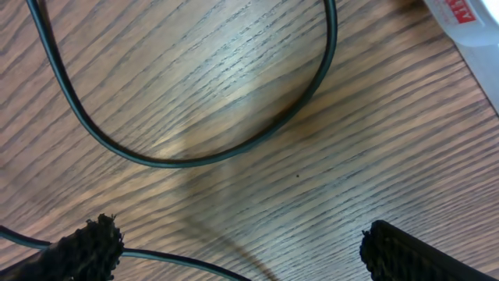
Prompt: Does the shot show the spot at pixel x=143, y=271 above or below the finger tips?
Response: below

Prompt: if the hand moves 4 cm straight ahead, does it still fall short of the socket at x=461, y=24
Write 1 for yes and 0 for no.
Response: 0

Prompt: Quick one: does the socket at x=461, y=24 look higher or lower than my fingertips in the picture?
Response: higher

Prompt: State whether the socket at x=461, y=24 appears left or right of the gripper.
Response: right

